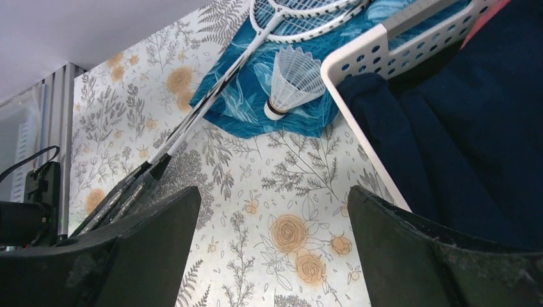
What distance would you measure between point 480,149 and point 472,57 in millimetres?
83

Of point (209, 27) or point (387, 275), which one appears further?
point (209, 27)

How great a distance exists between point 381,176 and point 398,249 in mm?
115

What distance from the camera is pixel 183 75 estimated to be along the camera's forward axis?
1.358 ft

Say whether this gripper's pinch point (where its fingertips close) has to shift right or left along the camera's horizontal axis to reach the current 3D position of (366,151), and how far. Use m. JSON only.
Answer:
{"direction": "right", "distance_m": 0.069}

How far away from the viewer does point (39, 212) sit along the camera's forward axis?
41.2 centimetres

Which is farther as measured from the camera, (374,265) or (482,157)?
(482,157)

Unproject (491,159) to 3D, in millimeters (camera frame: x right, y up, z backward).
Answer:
(155, -2, -196)

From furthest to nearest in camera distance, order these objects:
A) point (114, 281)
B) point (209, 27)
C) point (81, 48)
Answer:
1. point (81, 48)
2. point (209, 27)
3. point (114, 281)

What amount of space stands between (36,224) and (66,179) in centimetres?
7.6

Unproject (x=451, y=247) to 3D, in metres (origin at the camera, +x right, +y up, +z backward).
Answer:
(0.042, -0.021, -0.064)

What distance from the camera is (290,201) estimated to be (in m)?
0.303

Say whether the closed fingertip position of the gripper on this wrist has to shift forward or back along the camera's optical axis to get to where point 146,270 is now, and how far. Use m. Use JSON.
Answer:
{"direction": "back", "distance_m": 0.060}

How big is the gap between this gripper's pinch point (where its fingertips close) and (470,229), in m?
0.130

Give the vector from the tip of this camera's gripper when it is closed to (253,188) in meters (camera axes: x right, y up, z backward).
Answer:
(-0.024, -0.019, -0.174)

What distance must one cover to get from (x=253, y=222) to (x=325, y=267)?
9.1cm

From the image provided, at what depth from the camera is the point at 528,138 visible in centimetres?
19.3

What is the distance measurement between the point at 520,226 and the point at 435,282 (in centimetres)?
16.4

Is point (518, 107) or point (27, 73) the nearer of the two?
point (518, 107)

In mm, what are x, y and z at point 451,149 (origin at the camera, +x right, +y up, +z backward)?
(130, 5, -202)

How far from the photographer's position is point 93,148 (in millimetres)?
441

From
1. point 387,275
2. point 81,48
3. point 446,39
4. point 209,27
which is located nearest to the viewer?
point 387,275

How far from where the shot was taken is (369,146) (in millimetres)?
206

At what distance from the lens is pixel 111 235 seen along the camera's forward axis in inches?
3.17

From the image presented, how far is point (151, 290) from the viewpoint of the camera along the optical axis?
0.093 m

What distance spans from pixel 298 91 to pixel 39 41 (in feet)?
1.651

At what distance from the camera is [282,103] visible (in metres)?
0.289
